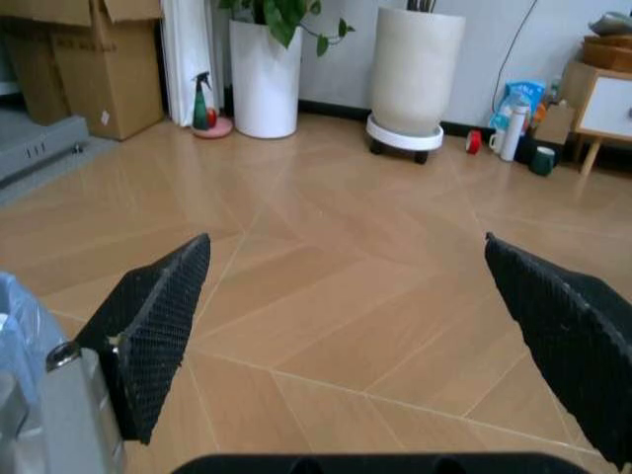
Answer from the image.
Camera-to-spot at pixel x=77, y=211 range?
The spot at pixel x=77, y=211 sits about 1.08 m away.
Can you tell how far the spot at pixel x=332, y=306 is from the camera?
Depth: 0.85 m.
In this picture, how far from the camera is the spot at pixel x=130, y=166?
That's 1.35 m.
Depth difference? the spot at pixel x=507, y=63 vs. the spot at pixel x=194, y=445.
Something like 1.27 m.
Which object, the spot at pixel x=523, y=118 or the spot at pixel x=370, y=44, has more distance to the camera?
The spot at pixel x=370, y=44 is farther.
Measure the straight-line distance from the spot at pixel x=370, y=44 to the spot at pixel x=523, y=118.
Somewhere around 0.91 m.
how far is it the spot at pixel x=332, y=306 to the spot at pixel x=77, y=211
My estimate is 0.90 m.
